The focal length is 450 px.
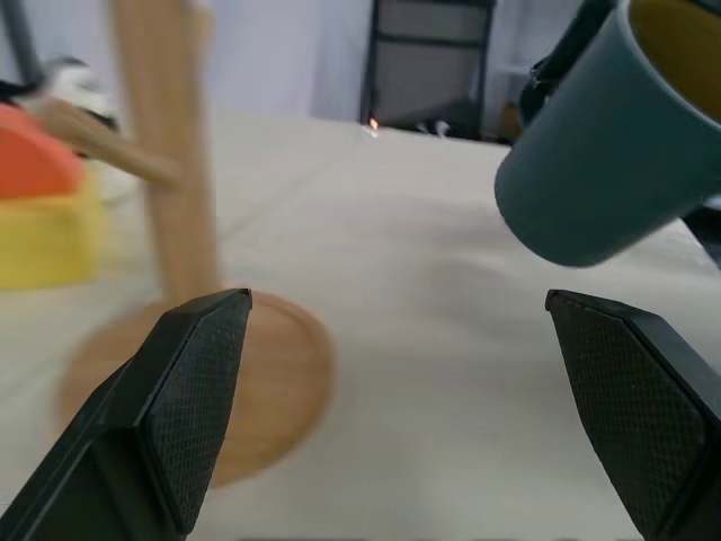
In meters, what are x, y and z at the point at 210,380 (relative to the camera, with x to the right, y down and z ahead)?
(-0.026, 0.019, 0.076)

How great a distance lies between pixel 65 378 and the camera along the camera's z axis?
0.211m

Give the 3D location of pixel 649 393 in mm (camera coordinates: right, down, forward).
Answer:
(44, 19, 67)

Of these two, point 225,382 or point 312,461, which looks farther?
point 312,461

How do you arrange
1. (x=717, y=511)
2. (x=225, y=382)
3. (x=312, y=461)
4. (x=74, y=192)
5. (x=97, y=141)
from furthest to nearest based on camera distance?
(x=74, y=192) > (x=312, y=461) > (x=97, y=141) > (x=225, y=382) > (x=717, y=511)

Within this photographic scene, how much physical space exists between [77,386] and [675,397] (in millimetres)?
223

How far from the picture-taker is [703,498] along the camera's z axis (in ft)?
0.189

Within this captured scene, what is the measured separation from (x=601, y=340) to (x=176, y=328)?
2.93 inches

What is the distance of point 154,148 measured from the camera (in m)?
0.152

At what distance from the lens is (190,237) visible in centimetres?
16.6

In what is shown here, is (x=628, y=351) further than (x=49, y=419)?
No

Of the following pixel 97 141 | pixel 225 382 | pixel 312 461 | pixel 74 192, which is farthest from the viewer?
pixel 74 192

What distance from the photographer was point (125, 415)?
57mm

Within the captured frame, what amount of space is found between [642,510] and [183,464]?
0.071 metres

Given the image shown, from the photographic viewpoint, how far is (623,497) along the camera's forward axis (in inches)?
2.86

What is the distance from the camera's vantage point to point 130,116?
15.0cm

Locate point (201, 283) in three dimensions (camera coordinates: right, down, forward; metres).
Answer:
(-0.064, 0.004, 0.177)

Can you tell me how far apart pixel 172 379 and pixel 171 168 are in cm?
11.0

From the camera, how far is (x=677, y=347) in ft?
0.226

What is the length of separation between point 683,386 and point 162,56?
161 mm

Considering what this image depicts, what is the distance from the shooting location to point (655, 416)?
6.6 cm

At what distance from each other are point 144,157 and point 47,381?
0.140 meters

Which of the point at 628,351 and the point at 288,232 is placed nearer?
the point at 628,351
